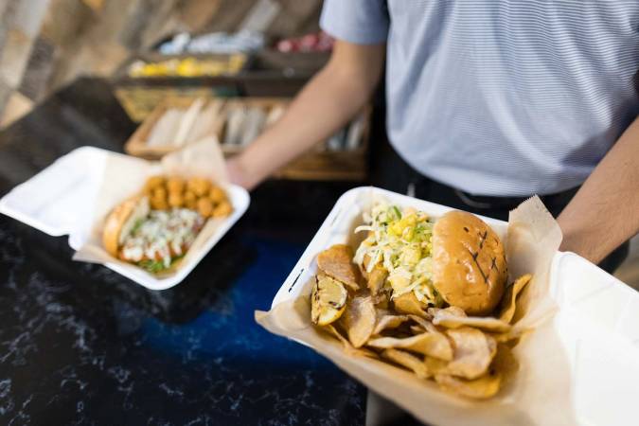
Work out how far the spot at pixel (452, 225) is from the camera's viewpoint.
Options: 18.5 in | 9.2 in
18.5 in
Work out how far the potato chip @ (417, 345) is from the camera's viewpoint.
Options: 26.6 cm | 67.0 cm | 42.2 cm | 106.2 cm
42.2 cm
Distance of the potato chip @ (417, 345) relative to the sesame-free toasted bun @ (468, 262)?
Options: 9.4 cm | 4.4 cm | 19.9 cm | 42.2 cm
9.4 cm
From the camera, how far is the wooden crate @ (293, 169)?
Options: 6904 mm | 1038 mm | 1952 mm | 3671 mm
1038 mm
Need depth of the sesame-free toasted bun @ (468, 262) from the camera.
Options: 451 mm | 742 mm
451 mm
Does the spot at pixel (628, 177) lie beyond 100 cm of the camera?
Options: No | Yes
No
